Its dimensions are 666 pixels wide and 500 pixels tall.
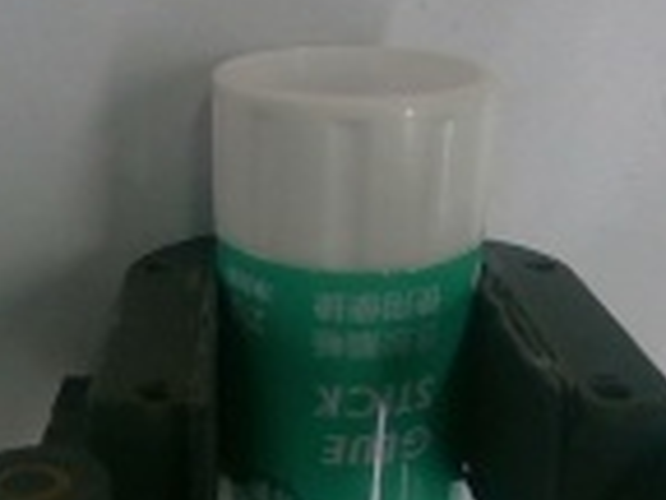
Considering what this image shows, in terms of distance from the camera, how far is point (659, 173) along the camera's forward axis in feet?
0.403

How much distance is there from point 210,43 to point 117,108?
1.1cm

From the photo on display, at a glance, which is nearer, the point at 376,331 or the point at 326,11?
the point at 376,331

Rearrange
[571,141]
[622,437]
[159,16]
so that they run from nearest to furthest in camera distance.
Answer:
1. [622,437]
2. [159,16]
3. [571,141]

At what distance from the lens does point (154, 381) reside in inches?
2.72

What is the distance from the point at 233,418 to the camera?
0.081 m

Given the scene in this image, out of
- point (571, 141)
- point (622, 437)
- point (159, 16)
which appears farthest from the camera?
point (571, 141)

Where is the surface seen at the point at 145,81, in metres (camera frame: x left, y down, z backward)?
(0.018, -0.016, -0.095)

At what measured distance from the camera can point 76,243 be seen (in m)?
0.098

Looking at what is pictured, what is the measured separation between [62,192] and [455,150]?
0.134 ft

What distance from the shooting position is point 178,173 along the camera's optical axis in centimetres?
9.9

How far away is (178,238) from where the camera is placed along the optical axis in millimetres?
102

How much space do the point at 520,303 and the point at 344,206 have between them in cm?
2.0

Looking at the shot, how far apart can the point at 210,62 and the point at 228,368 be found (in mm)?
32

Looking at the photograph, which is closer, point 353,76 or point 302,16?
point 353,76

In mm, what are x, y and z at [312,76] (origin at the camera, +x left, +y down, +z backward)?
(2, -13, -77)

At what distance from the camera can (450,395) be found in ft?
0.269

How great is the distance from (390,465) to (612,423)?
1.7cm

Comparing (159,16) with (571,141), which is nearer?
(159,16)

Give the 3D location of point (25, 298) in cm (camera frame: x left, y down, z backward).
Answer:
(3.1, 0.5, -9.8)

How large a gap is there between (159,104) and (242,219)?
2.6 cm

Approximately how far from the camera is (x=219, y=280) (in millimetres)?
83

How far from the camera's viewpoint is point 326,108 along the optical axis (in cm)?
7.0
